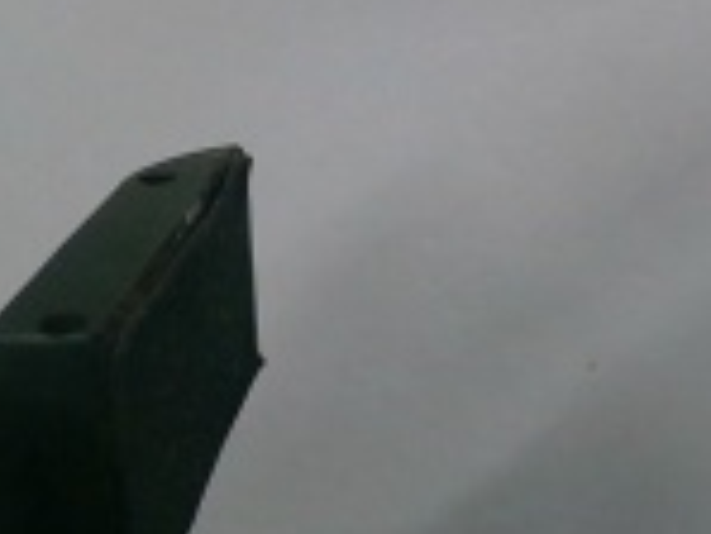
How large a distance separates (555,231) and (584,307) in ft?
0.041

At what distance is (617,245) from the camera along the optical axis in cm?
14.4

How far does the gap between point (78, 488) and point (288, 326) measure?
3.10 inches

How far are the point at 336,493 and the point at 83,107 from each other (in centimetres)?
8.1

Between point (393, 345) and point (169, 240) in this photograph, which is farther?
point (393, 345)

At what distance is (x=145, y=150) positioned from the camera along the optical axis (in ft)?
0.562

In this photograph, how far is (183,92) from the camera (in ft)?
0.572

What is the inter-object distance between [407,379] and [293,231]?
0.099 feet

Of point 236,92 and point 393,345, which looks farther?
point 236,92

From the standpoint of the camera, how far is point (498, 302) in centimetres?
14.5

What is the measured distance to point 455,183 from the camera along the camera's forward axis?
15.5cm

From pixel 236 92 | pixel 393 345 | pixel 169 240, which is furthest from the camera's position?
pixel 236 92

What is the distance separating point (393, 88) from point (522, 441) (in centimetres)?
6.0

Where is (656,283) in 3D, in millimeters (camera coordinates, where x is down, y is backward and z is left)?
(2, -140, -42)

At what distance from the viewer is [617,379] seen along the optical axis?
136 mm

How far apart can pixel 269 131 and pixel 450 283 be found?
0.041 metres

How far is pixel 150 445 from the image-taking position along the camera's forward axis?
78 mm

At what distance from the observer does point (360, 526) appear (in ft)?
0.451

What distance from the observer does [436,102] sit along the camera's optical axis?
0.161 m

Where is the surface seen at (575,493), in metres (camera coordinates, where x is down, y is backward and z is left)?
(0.028, -0.132, -0.028)

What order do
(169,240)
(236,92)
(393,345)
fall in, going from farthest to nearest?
(236,92) → (393,345) → (169,240)

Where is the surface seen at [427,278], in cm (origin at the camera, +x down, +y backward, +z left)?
(0.2, -15.0, -1.1)
